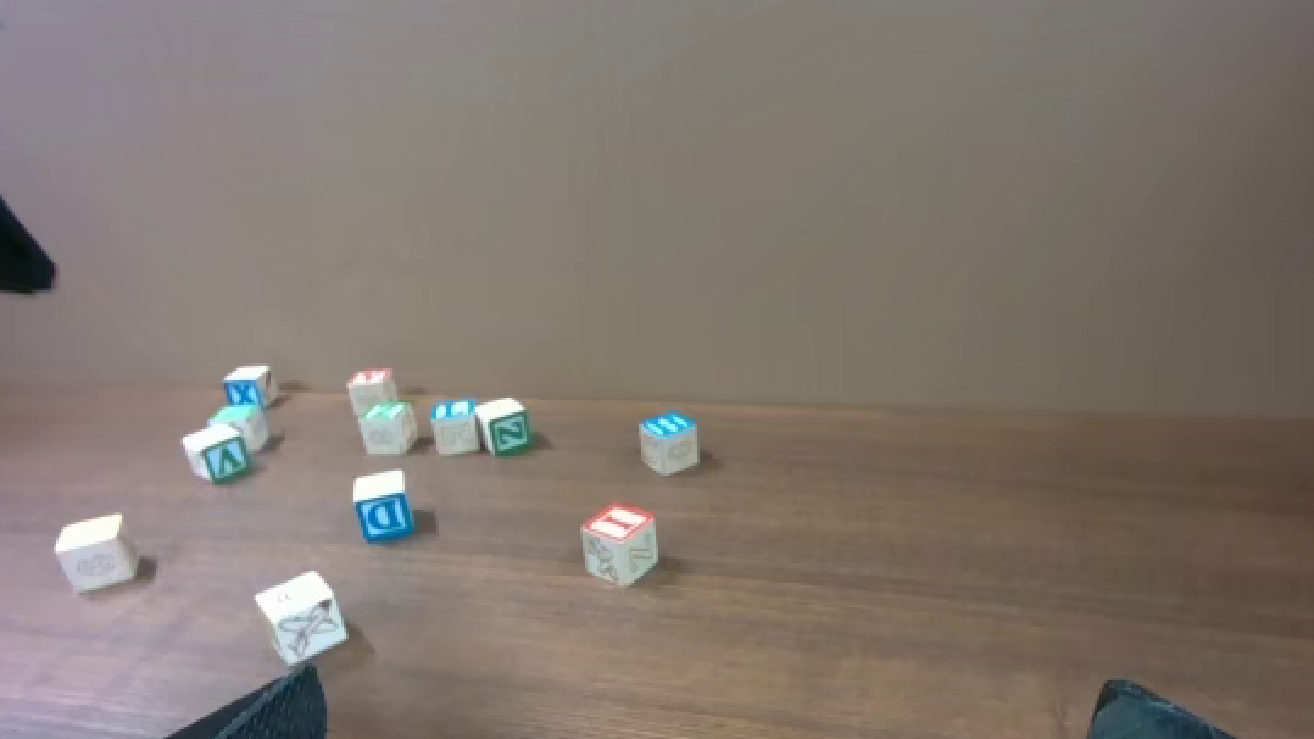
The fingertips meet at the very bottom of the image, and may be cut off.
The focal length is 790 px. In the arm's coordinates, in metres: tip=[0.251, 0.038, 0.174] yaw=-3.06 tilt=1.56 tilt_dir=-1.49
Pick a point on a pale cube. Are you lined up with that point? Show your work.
Pale cube: at (620, 530)
Going straight down, the gripper lands: below the image
Gap right in the image ≈ -0.055 m
Gap up in the image ≈ 0.284 m
Image right, in the arm's axes = (cos(yaw), sin(yaw)) = (cos(-3.06), sin(-3.06)) = (-0.997, -0.082)
Image up, in the arm's axes = (-sin(yaw), cos(yaw)) = (0.082, -0.997)
Move = gap right × image right + gap up × image up = -0.055 × (-0.997, -0.082) + 0.284 × (0.082, -0.997) = (0.078, -0.279) m
Goal = tip + move = (0.251, 0.038) + (0.078, -0.279) = (0.329, -0.241) m
Distance to move = √(0.078² + (-0.279)²) = 0.290 m
Lined up (within 0.02 m)? 0.290 ≥ 0.02, so no
